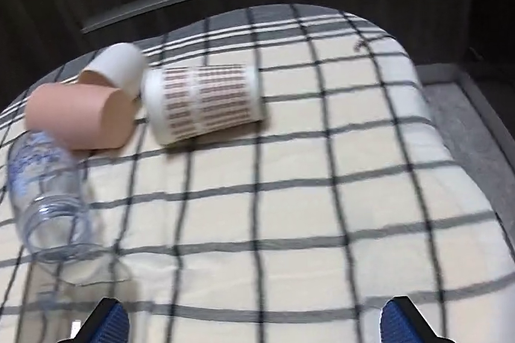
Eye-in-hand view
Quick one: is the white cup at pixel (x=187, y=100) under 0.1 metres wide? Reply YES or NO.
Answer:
YES.
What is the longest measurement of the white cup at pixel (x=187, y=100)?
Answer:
0.094 metres.
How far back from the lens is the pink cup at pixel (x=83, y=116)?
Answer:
0.307 metres.
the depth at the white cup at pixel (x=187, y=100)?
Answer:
0.284 metres.
